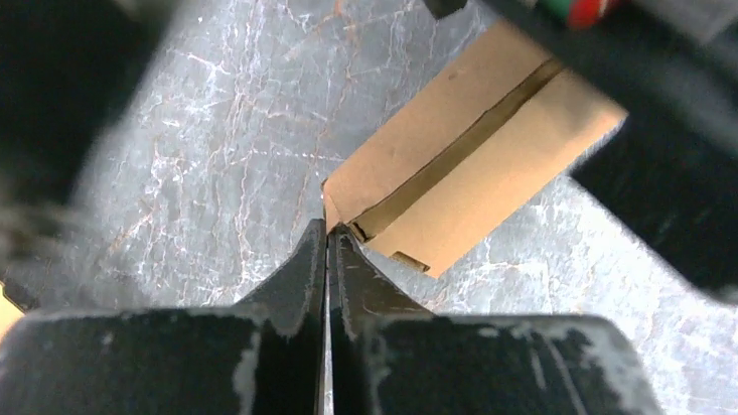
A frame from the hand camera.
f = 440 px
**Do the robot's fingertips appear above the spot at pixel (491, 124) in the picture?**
No.

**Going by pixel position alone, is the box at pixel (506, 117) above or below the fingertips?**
The box at pixel (506, 117) appears above the fingertips in the camera image.

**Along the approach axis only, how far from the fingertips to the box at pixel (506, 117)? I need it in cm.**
About 1.0 centimeters.

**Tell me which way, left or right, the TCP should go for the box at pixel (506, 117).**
Right, judging by the image.

